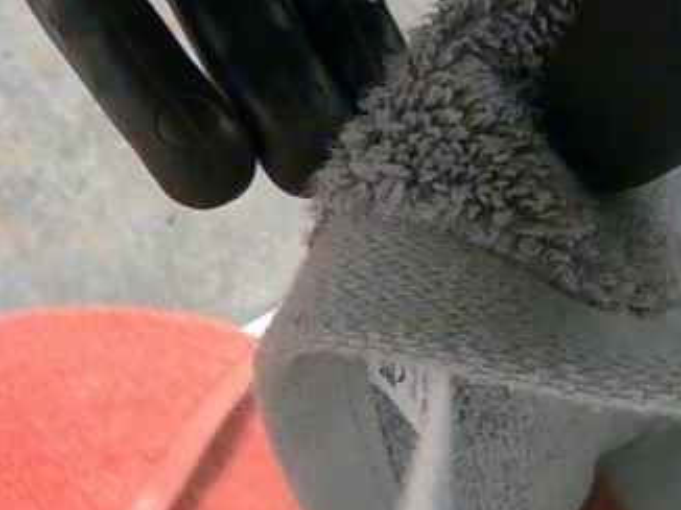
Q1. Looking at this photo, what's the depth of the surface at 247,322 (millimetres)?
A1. 649 mm

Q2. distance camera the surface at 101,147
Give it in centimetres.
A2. 58.6 cm

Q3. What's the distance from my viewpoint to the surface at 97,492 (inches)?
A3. 8.9 in

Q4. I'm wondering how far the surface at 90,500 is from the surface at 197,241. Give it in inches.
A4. 16.1 in

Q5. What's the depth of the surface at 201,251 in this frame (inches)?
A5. 24.6 in

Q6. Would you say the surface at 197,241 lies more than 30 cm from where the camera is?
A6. Yep

